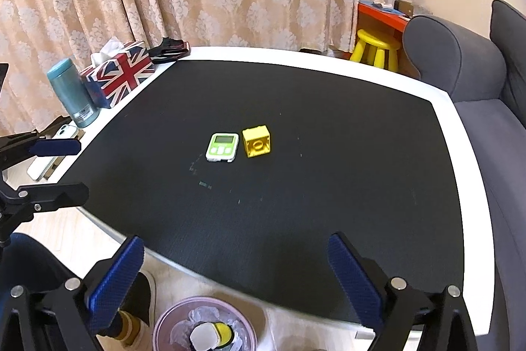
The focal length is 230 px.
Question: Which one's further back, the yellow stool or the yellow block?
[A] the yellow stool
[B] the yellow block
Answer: [A]

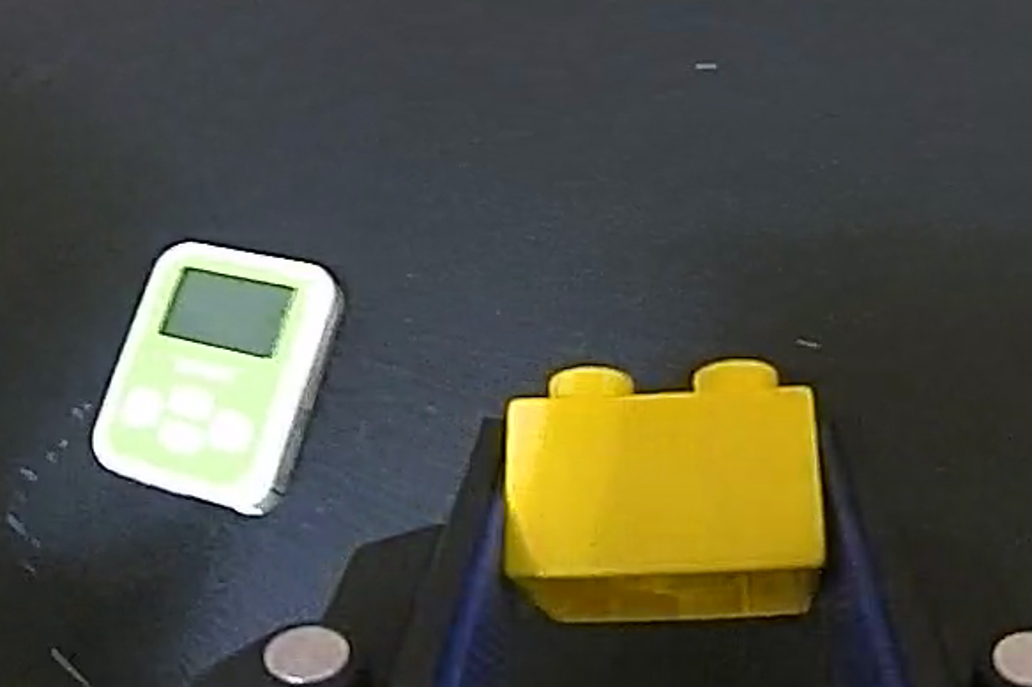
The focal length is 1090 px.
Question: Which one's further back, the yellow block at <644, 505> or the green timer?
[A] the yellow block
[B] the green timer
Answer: [B]

